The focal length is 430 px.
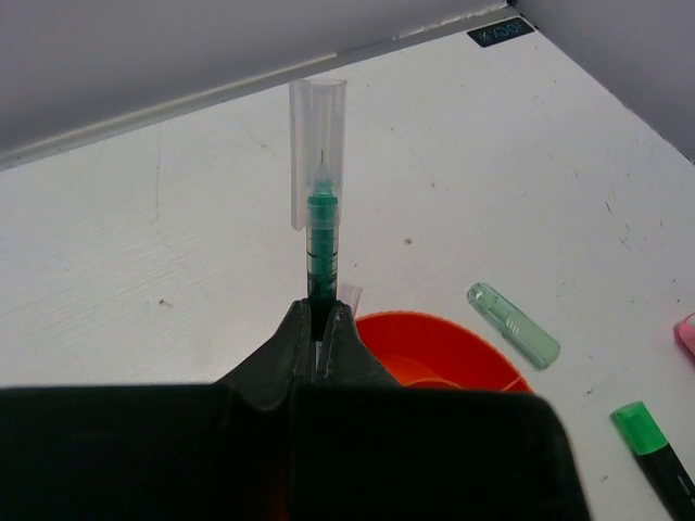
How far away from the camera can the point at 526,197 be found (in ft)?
1.404

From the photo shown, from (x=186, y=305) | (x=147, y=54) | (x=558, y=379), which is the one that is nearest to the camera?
(x=186, y=305)

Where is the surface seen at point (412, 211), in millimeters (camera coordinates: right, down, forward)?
(67, -49, 394)

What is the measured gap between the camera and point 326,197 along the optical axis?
0.136 m

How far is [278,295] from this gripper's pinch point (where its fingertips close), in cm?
18.7

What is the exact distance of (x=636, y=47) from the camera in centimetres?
54.9

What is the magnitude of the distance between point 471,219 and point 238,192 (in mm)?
216

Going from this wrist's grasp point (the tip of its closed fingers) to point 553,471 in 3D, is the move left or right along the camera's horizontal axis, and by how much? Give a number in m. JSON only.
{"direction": "right", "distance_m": 0.021}

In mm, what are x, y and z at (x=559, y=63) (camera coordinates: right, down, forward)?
(289, -264, 554)

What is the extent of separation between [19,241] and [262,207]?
0.184 m

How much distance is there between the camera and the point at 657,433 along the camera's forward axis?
314 millimetres

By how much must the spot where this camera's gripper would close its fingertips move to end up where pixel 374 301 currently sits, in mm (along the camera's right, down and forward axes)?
(33, 13, 194)

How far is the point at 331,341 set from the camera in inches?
4.12

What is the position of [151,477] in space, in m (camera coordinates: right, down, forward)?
(-0.013, 0.015, 0.030)

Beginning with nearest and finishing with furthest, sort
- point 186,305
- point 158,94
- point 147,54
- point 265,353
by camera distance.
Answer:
point 265,353 < point 186,305 < point 147,54 < point 158,94

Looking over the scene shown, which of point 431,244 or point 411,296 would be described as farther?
point 431,244

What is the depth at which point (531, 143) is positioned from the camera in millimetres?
467

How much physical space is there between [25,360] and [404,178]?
1.098 ft

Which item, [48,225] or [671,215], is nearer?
[48,225]

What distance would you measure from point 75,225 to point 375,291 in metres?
0.241

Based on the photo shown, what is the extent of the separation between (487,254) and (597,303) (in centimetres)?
10.9

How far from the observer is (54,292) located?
0.992 feet

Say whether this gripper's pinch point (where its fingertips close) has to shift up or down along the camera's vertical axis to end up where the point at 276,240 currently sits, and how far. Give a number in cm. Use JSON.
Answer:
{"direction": "up", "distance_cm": 3.7}

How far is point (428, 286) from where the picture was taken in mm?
359

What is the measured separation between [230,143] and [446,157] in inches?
8.43

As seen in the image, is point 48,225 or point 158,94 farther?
point 158,94

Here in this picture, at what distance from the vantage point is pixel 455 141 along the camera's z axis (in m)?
0.448
